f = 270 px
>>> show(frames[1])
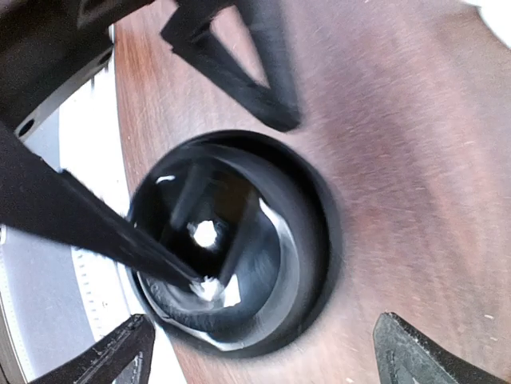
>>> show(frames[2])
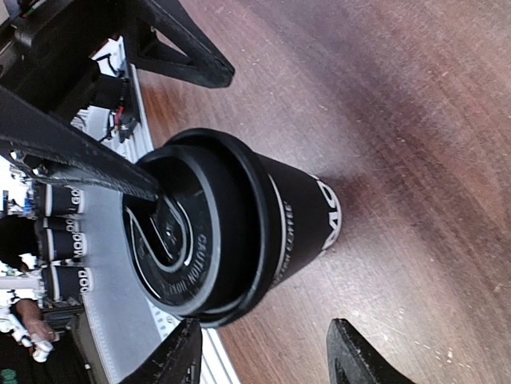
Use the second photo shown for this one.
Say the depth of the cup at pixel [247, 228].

Roughly 3.6 inches

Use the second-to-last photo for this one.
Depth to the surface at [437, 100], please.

Roughly 6.6 inches

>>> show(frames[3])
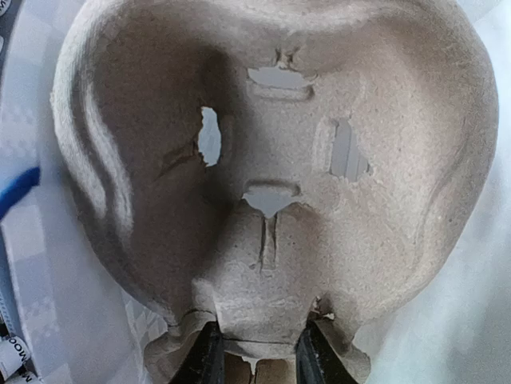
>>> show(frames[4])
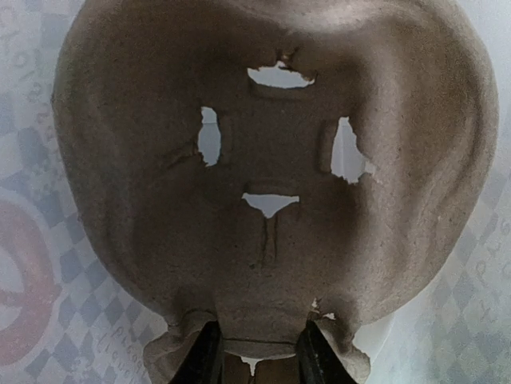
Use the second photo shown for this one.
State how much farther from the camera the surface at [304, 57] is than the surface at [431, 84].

Roughly 2.6 inches

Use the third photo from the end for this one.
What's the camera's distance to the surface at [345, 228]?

Roughly 7.1 inches

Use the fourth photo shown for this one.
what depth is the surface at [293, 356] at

Roughly 3.2 inches

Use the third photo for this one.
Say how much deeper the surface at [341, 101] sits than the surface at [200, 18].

Roughly 1.3 inches

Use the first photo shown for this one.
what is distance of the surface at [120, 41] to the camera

Roughly 11.7 inches

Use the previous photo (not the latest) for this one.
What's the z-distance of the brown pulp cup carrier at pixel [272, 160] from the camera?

Roughly 3.7 inches

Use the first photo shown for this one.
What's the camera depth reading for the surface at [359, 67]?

Roughly 7.5 inches

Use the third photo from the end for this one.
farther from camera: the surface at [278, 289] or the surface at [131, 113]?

The surface at [131, 113]

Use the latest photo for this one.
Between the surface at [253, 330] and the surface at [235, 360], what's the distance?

Roughly 0.6 inches

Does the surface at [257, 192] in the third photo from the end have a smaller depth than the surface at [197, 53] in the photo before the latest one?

No

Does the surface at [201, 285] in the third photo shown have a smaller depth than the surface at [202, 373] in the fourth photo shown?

No

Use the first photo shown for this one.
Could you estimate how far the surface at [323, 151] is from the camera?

Roughly 7.7 inches

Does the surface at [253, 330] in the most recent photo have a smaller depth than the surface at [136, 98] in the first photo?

Yes

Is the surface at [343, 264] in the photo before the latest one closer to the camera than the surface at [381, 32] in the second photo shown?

Yes

